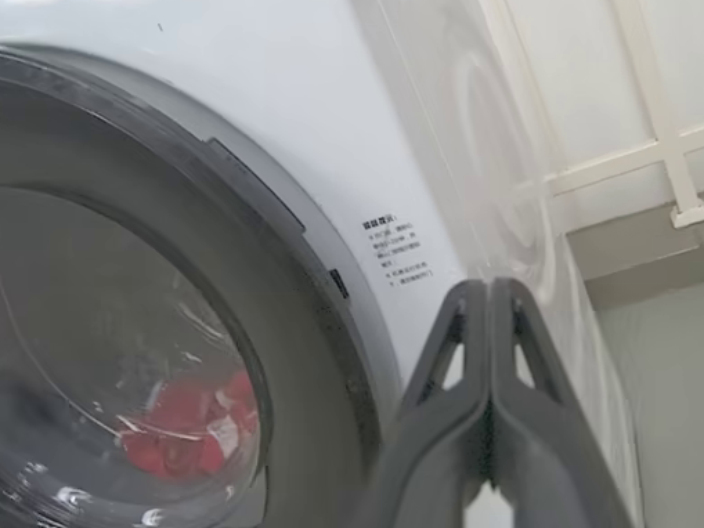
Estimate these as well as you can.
Prompt: Give me the depth of point (534,75). Answer in cm.
Response: 129.4 centimeters.

Prompt: Give me the range from the camera to point (466,203). Answer in cm.
Response: 44.3 centimeters.

Prompt: Give me the range from the camera to the white railing @ (660,148). Answer in cm.
Response: 120.4 centimeters.

